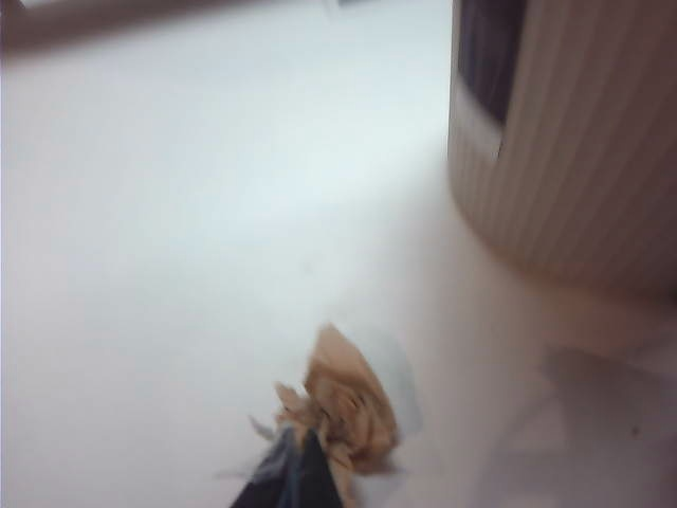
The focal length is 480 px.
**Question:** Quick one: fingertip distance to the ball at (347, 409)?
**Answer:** 13.5 cm

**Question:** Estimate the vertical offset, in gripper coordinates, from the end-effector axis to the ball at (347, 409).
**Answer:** 9.3 cm down

